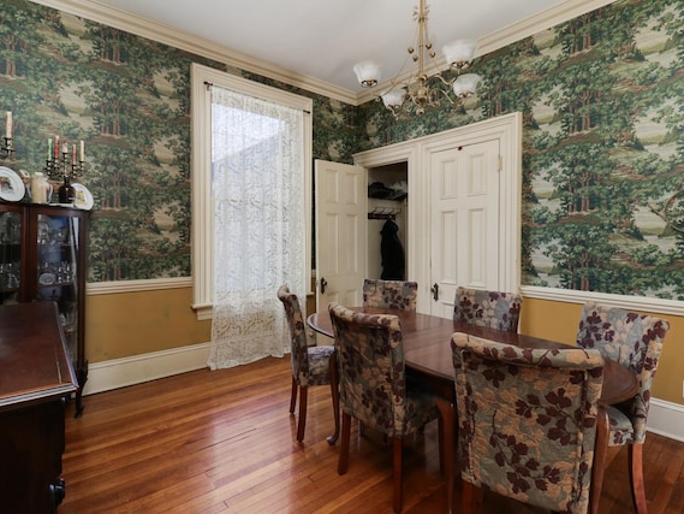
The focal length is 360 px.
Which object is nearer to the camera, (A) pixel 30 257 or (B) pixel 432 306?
(A) pixel 30 257

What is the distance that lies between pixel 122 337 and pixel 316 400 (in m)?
1.76

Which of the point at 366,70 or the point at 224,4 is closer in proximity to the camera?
the point at 366,70

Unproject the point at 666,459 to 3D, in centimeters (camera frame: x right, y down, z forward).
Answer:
(192, 120, 220)

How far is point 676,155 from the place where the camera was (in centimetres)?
243

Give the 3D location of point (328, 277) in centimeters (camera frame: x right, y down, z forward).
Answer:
(-16, 23, 408)

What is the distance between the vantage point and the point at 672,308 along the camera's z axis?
2443mm

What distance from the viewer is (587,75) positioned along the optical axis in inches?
110

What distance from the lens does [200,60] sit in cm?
342

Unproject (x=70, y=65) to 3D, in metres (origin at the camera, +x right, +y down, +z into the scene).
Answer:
(-2.16, -1.52, 2.78)

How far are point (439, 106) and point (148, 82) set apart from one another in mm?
2788

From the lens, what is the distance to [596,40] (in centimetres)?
275

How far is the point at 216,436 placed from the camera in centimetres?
233

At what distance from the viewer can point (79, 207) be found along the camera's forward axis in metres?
2.61

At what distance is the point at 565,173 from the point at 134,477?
3.57m

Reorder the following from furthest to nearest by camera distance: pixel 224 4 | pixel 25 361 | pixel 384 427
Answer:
pixel 224 4 → pixel 384 427 → pixel 25 361

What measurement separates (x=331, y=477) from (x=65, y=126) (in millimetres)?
3178

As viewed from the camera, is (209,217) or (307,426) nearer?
(307,426)

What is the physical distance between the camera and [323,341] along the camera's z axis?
13.7 ft

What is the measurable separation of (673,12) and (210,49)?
11.9 feet

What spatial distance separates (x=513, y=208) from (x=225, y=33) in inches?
119

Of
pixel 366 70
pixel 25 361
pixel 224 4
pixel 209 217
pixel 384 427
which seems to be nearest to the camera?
pixel 25 361

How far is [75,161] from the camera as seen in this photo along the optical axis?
2.68 m
